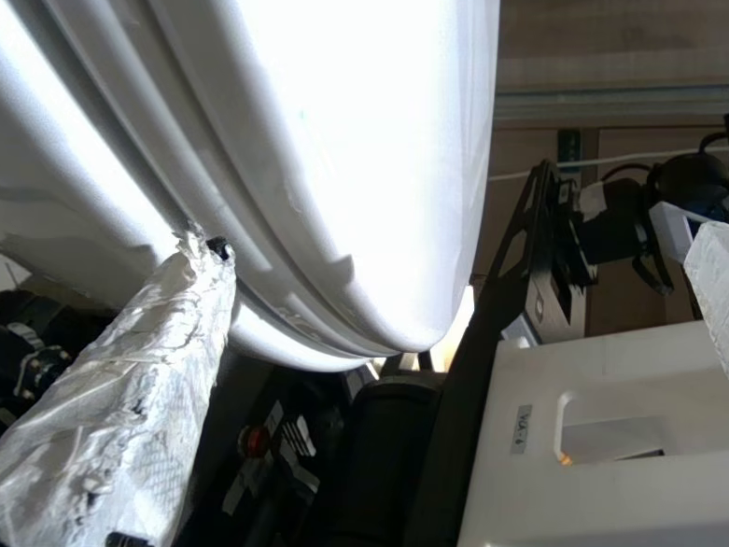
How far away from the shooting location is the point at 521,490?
0.36 metres

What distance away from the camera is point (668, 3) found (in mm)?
1779

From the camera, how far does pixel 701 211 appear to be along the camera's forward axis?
600mm

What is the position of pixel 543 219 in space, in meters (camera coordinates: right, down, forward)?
(0.186, -0.055, 0.619)

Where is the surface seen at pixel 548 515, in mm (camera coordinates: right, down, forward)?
(106, 140, 337)

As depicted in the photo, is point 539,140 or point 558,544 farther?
point 539,140

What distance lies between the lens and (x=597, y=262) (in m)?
0.65

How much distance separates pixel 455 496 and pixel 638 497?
0.11m

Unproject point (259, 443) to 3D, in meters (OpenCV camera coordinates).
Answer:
(-0.091, 0.150, 0.533)

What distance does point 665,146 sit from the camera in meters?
1.40

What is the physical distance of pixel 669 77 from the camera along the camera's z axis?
53.64 inches

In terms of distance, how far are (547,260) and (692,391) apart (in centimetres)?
24.1

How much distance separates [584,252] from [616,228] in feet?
0.14

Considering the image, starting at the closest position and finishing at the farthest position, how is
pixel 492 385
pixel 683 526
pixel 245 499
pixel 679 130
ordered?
pixel 683 526
pixel 492 385
pixel 245 499
pixel 679 130

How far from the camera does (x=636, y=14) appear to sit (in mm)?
1810

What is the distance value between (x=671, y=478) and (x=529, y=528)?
0.08 m

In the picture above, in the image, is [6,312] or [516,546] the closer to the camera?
[516,546]

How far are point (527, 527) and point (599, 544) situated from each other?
1.57 inches

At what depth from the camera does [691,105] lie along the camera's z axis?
131.9 centimetres

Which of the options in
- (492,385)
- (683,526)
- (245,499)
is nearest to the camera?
(683,526)

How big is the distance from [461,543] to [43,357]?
0.957ft

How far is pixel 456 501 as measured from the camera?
14.53 inches
